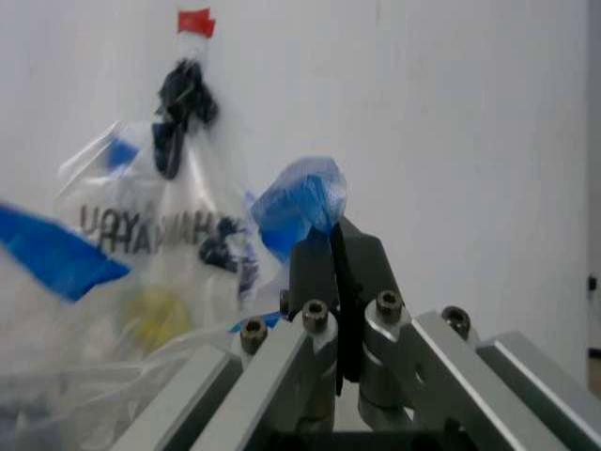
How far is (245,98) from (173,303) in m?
0.225

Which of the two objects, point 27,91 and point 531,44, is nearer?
point 531,44

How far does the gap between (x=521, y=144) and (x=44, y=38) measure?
70.6cm

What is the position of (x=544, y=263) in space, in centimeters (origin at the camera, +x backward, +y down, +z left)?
(-34.6, 3.1, -28.9)

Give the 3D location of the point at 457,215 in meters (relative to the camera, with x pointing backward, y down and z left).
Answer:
(-0.364, -0.011, -0.197)

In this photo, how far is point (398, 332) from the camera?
0.084m

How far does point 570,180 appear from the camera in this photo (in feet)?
1.136

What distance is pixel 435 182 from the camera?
0.371 metres

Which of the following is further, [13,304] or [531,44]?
[13,304]

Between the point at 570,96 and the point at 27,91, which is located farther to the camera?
the point at 27,91

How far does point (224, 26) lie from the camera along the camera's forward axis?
0.432m

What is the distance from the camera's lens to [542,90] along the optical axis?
1.168ft

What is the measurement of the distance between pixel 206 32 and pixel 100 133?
0.198 metres

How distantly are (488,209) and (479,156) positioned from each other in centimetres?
5.0

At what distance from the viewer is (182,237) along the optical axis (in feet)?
1.172

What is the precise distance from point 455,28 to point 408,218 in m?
0.190

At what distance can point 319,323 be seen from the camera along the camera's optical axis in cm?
8.5

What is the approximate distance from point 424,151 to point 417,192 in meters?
0.039

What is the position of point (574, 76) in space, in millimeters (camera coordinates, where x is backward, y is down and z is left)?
(-352, -134, -330)

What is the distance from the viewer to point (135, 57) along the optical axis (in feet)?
1.492

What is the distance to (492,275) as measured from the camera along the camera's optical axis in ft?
1.161
